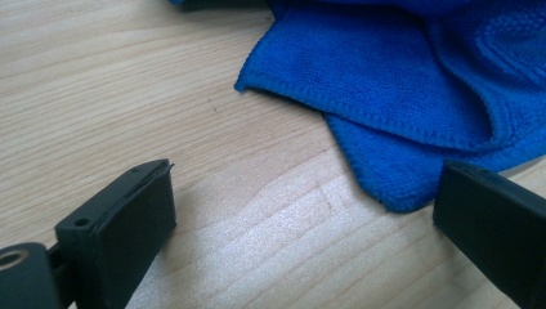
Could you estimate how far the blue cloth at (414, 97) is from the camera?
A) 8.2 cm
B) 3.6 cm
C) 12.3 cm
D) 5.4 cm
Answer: C) 12.3 cm
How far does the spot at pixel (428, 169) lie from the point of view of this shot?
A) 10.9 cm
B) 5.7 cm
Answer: A) 10.9 cm
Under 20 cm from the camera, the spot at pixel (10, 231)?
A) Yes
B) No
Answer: A) Yes
